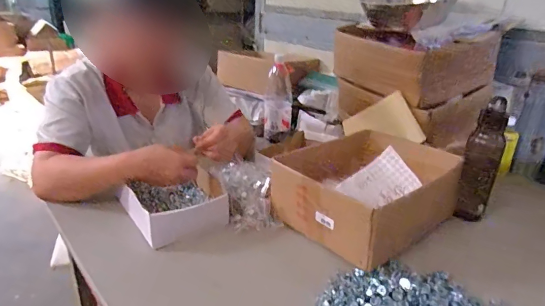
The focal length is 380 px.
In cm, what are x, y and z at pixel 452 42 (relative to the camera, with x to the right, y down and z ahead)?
(37.0, -22.7, 78.7)

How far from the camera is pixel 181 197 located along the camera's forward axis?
788mm

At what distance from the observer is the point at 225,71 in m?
1.477

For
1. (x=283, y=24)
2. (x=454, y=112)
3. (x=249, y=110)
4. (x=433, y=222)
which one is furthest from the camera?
(x=283, y=24)

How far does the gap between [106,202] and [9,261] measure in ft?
4.169

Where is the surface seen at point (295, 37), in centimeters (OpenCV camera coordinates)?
(9.0, -44.4, 149.0)

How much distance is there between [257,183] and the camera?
2.513 feet

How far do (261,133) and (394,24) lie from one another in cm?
56.7

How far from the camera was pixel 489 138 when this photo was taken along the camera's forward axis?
0.720 m

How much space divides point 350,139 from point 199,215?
0.387 m

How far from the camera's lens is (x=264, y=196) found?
2.478 ft

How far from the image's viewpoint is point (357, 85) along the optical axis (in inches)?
36.38

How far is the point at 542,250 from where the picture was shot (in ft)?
2.206

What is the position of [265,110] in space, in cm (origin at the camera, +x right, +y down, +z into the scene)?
(-2.1, -13.6, 124.2)

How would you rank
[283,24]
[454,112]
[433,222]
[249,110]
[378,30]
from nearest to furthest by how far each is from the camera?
[433,222] < [454,112] < [378,30] < [249,110] < [283,24]

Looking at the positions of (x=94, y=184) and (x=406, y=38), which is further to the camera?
(x=406, y=38)

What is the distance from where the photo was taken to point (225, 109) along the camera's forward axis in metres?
1.062

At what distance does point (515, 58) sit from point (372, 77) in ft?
1.239

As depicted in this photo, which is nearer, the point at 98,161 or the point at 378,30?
the point at 98,161

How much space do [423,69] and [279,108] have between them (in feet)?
1.684

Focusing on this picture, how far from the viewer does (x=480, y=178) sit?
2.426 feet

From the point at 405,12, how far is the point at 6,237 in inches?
73.86
